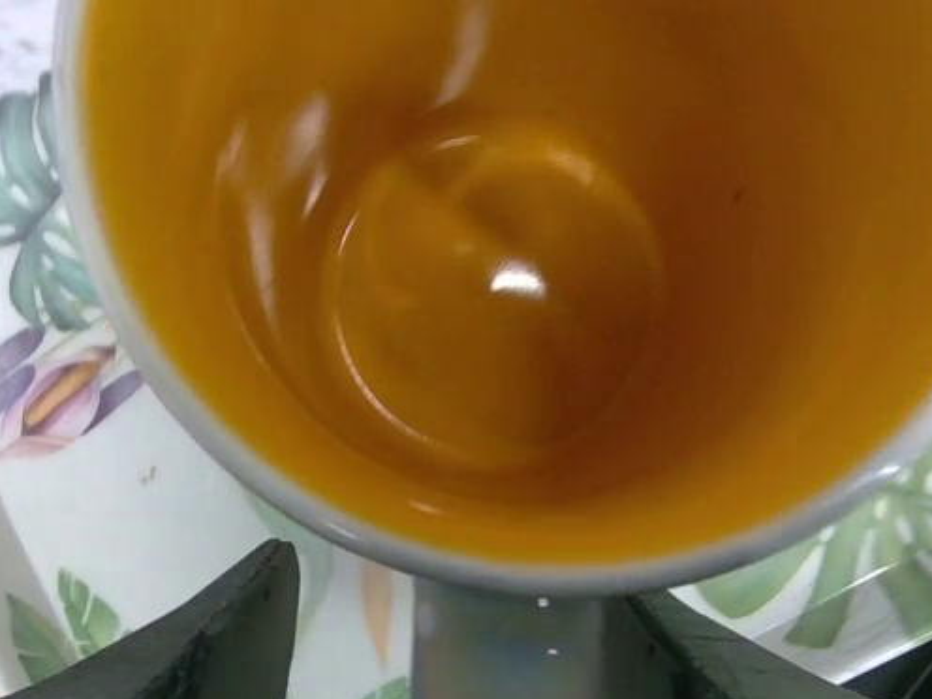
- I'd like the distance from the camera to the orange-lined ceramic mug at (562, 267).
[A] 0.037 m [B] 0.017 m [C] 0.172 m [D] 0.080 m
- C
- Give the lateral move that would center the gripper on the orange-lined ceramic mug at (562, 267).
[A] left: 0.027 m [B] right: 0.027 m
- B
